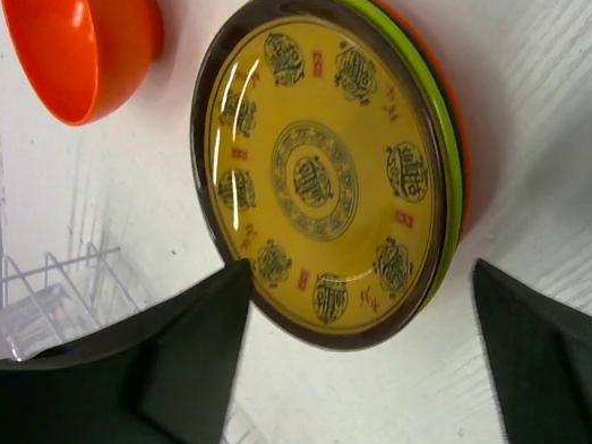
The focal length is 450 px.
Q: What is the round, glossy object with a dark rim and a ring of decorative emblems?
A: A decorated plate
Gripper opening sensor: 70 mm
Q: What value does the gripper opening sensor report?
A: The gripper opening sensor reports 70 mm.
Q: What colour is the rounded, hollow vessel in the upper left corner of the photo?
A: The vessel in the upper left corner is orange.
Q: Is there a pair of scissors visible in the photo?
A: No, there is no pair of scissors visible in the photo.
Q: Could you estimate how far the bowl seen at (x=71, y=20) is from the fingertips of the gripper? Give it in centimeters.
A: About 25.6cm
